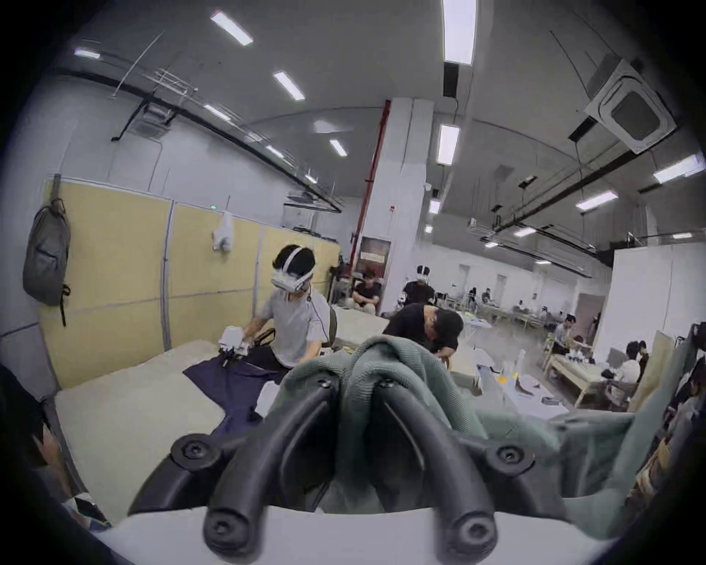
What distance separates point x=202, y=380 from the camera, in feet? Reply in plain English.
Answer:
About 2.7 feet from the camera.
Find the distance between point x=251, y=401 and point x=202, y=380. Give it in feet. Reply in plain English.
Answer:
Somewhere around 1.0 feet.
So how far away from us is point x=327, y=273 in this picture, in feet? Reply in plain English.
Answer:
The camera is 11.3 feet from point x=327, y=273.
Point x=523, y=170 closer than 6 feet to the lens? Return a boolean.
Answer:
false
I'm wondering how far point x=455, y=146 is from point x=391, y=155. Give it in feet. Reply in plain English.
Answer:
~4.9 feet
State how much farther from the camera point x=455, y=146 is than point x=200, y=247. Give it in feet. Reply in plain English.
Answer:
Point x=455, y=146 sits 4.5 feet further back.
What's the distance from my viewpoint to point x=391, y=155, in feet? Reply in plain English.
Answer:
Somewhere near 12.6 feet.
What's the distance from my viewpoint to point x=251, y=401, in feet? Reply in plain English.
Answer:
Roughly 2.7 feet from the viewpoint.
